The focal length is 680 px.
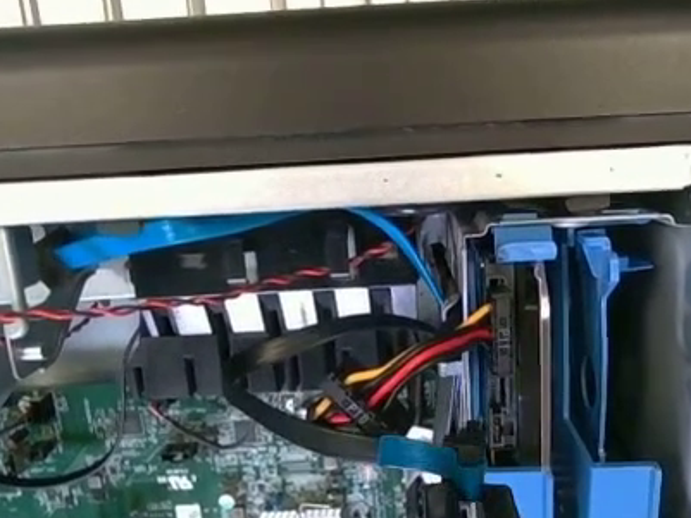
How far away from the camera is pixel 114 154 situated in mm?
180

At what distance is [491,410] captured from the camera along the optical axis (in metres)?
0.200

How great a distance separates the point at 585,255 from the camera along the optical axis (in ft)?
0.681

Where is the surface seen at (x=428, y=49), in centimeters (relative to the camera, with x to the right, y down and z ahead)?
(2.0, -5.1, 16.7)

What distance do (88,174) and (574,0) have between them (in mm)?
130

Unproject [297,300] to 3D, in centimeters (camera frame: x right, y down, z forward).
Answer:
(-1.8, 1.6, 25.6)

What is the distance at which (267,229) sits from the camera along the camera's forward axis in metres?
0.250

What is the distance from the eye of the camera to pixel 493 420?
0.659 feet

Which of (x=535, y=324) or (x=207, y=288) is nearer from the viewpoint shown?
(x=535, y=324)

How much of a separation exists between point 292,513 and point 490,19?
0.276m

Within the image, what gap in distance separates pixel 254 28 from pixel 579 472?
16.1cm

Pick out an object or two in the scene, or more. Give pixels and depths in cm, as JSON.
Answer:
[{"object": "disk", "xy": [516, 348], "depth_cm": 19.5}]

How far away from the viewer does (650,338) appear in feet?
0.772

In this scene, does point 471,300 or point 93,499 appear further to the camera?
point 93,499

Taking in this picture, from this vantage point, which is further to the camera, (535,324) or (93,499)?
(93,499)

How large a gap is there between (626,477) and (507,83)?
0.123 meters

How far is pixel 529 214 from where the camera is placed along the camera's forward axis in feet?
0.627

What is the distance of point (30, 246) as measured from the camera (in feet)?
0.672
